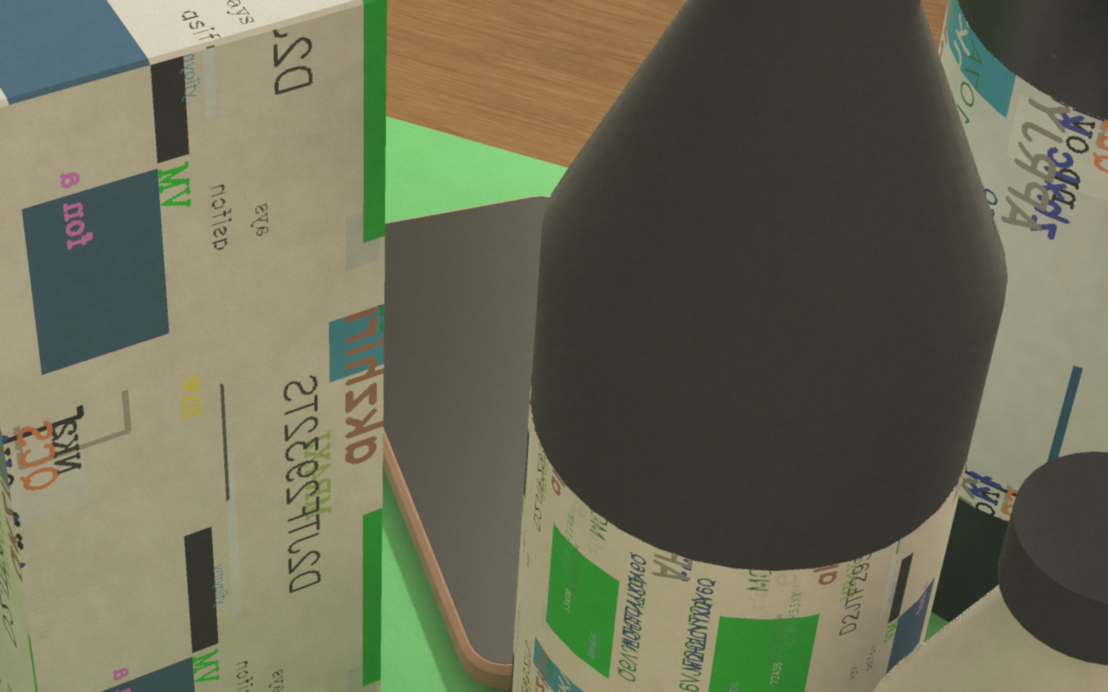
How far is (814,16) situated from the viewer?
0.363 metres

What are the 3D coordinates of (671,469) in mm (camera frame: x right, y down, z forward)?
(18, 19, 401)

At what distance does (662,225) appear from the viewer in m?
0.385

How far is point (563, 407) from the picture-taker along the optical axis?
41.5 cm

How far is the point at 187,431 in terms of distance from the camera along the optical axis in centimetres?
47.8

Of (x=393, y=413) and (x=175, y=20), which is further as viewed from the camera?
(x=393, y=413)

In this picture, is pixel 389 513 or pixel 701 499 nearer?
pixel 701 499

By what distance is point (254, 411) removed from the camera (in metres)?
0.484

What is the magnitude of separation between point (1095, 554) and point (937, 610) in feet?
0.799

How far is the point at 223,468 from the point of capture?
490 millimetres

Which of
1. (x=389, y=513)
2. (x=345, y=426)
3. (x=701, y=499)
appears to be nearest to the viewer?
(x=701, y=499)

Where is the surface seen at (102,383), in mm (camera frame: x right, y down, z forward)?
(-81, 7, 459)

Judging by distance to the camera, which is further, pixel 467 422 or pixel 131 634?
pixel 467 422

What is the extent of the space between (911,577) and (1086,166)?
112 mm

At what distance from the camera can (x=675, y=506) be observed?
40.7cm

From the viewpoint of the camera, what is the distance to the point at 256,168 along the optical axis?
0.444 meters

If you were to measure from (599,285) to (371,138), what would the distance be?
0.076m

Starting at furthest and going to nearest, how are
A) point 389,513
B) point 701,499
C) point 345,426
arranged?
point 389,513, point 345,426, point 701,499

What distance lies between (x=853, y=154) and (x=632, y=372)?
1.93 inches

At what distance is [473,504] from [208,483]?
130 mm

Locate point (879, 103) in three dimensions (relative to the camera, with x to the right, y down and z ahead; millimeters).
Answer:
(47, -35, 373)

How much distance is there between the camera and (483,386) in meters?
0.640

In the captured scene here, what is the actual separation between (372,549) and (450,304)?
14.2 centimetres
